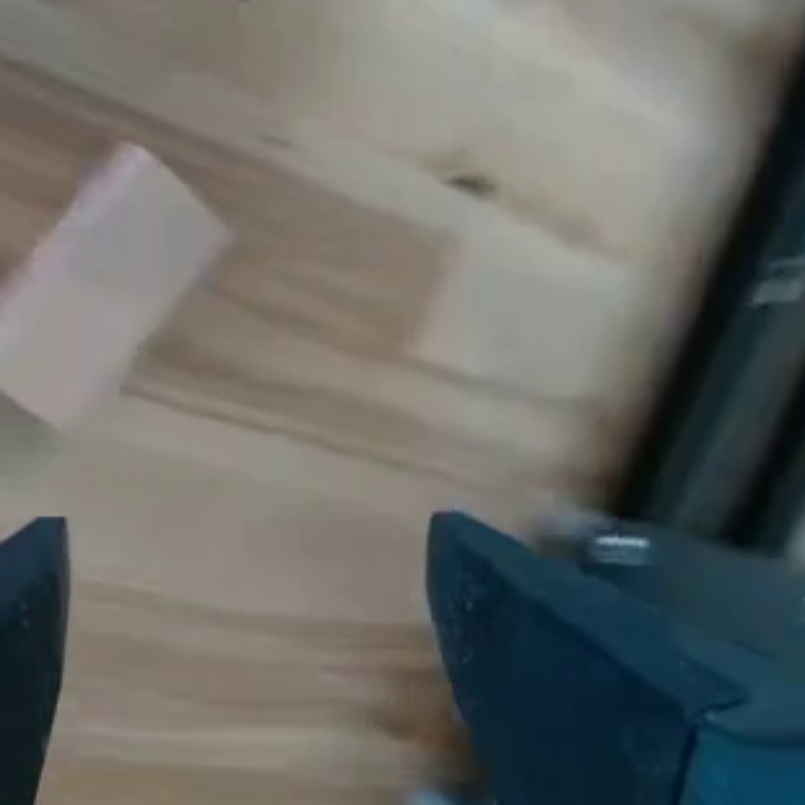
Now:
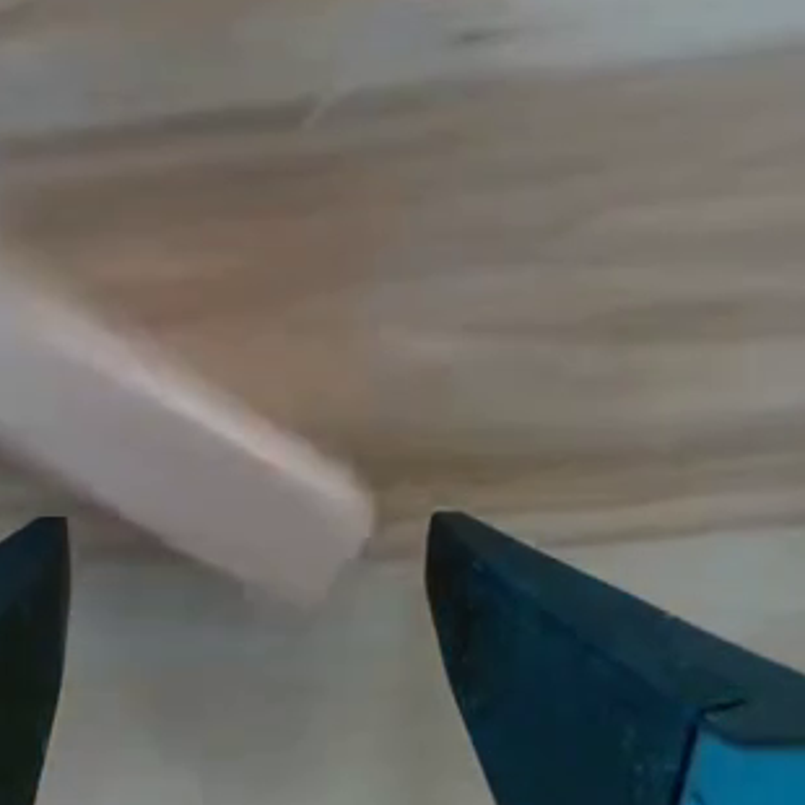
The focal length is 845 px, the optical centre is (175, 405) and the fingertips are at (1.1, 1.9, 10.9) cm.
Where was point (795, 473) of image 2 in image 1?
[316, 417]
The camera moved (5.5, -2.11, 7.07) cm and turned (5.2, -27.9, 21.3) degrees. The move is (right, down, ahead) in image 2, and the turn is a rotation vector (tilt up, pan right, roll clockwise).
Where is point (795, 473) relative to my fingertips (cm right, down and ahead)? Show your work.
Match in image 1: (316, 417)
Lens distortion: small
With the camera's turn undone = (316, 417) rotated by (-5.2, 27.9, -21.3) degrees = (819, 351)
Shift in y = 351 - 473 = -122 px
Pixels from centre = 351 - 405 = -54 px
Depth = (focal length * move down - pixels from centre * move ahead) / shift = (845 * (-2.11) - (-54) * 7.07) / (-122) = (-1782.95 - (-381.78)) / (-122) = -1401.17 / (-122) = 11.5 cm
Right of the camera ~ 8.6 cm
Down from the camera ~ 0.9 cm
Offset = (right, down, depth) - fingertips = (8.6, 0.9, 11.5) - (1.1, 1.9, 10.9) = (7.5, -1.0, 0.6) cm
Between the fingers? no
